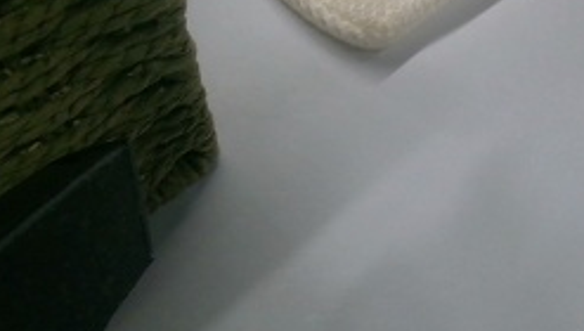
> Could you figure out which of the basket seen at (1,41) and the spot at (178,34) is farther away?
the spot at (178,34)
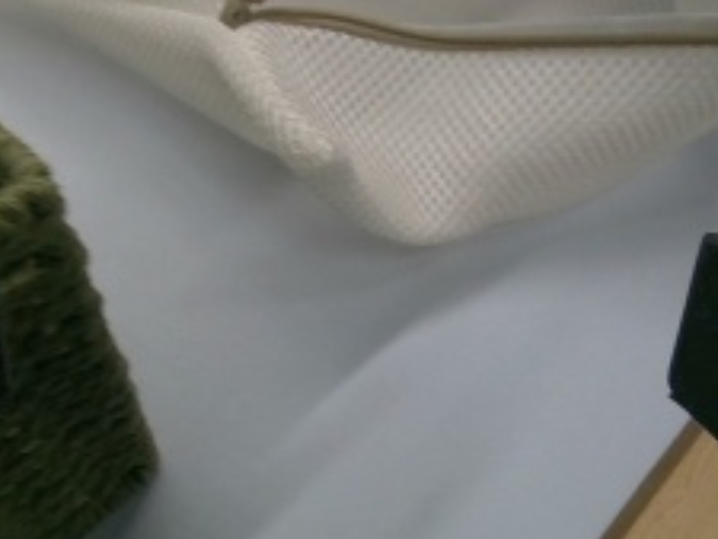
> Could you figure out which of the spot at (678,489) and the spot at (607,250) is farther away?
the spot at (607,250)
